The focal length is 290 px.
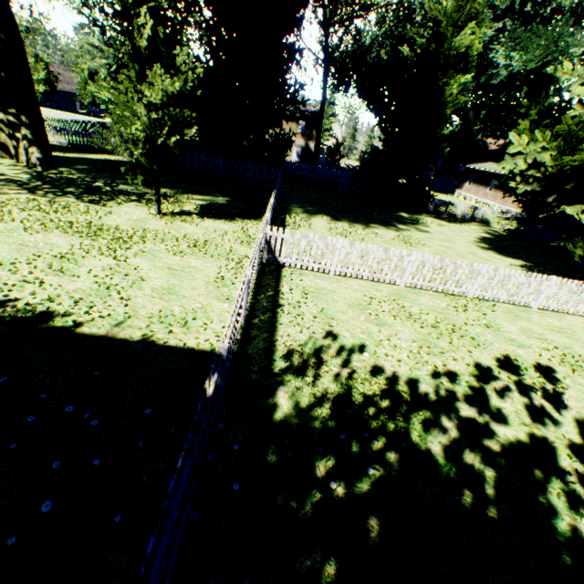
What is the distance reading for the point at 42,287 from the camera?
21.0 feet

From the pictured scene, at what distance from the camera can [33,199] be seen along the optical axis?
36.3 feet

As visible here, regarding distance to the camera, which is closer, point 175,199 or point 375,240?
point 375,240

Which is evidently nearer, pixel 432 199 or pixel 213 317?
pixel 213 317

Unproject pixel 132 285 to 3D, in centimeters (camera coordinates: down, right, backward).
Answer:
(-17, -390, -714)

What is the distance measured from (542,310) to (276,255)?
9.82 meters

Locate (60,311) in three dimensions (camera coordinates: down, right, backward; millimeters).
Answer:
(396, -4673, -5898)

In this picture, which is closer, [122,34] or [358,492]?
[358,492]

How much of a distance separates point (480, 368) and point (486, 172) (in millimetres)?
41741

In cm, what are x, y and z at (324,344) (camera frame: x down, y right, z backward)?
(117, 72, -651)

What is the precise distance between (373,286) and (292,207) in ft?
33.5

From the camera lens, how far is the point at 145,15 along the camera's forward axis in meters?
8.82

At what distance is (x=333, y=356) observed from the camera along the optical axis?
6.20 meters

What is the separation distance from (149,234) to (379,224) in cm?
1360

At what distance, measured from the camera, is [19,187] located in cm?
1251

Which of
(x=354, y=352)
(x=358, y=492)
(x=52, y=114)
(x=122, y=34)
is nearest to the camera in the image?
(x=358, y=492)

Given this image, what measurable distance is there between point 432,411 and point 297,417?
2.57m

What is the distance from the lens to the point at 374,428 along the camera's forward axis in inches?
185

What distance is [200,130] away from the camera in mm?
22438

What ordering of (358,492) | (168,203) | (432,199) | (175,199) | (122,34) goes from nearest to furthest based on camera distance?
(358,492)
(122,34)
(168,203)
(175,199)
(432,199)

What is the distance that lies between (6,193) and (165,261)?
8.75 meters

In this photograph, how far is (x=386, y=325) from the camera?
25.3 ft

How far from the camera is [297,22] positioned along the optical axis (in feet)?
72.3
